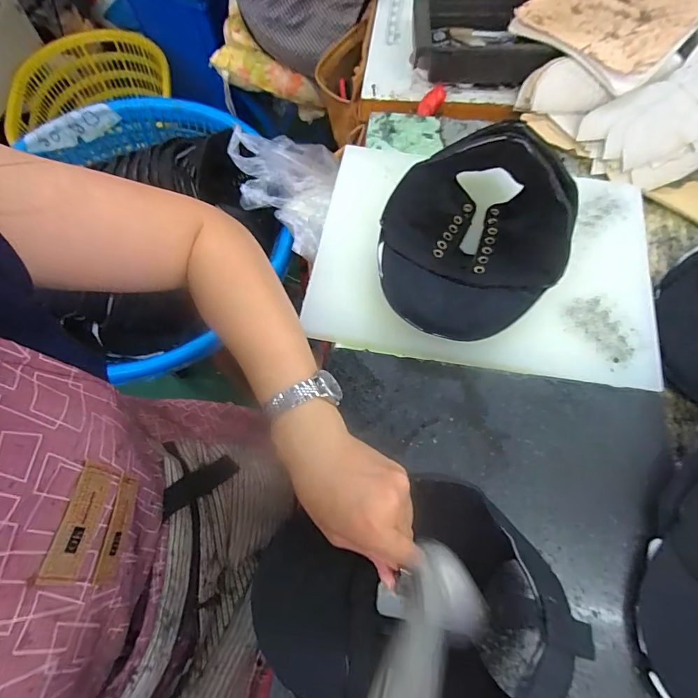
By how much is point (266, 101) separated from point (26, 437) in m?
1.173

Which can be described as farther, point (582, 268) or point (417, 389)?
point (582, 268)

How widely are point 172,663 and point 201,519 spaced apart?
0.387 feet

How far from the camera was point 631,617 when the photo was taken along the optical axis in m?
0.299

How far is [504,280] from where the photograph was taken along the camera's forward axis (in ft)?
1.277

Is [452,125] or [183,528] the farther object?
[452,125]

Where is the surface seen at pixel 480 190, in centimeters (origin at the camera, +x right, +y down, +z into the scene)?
(14.5, -17.4, 44.8)

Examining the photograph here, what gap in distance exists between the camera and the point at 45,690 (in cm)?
19.4

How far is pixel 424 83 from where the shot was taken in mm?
591

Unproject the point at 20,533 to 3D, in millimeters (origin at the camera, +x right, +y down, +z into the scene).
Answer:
(-154, 87, 191)

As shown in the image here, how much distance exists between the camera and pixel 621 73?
49.3cm

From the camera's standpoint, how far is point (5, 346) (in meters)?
0.193

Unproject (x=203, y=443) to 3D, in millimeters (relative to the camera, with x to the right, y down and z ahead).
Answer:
(-162, 105, 455)

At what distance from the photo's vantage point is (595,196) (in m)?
0.469

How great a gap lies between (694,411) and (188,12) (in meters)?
1.653

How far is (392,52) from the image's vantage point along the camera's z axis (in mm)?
635

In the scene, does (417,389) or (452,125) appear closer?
(417,389)

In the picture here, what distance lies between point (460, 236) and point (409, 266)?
7.9 cm

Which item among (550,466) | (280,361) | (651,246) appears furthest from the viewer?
(651,246)

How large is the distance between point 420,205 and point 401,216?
29 mm

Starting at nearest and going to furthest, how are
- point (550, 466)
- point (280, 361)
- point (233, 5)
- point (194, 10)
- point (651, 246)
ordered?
1. point (280, 361)
2. point (550, 466)
3. point (651, 246)
4. point (233, 5)
5. point (194, 10)

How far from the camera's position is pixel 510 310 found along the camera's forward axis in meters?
0.372

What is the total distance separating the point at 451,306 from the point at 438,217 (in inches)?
4.31
